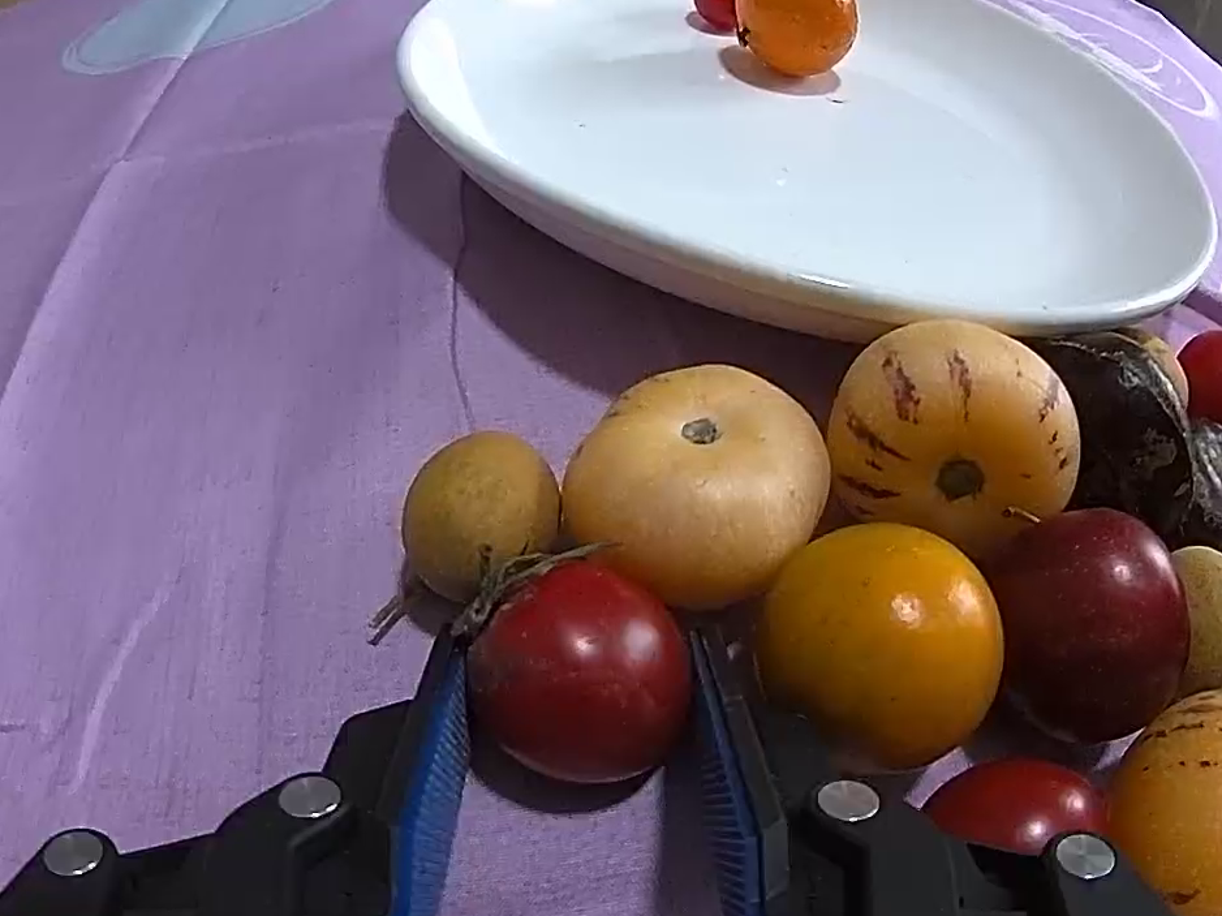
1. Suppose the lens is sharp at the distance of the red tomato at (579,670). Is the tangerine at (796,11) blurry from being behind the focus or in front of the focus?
behind the focus
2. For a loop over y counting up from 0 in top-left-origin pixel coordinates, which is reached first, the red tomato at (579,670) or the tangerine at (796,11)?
the tangerine
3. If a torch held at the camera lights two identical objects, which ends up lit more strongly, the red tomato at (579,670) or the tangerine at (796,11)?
the red tomato
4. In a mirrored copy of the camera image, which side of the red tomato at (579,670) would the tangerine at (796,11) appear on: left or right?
left
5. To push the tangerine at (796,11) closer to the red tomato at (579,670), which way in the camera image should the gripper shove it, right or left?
left
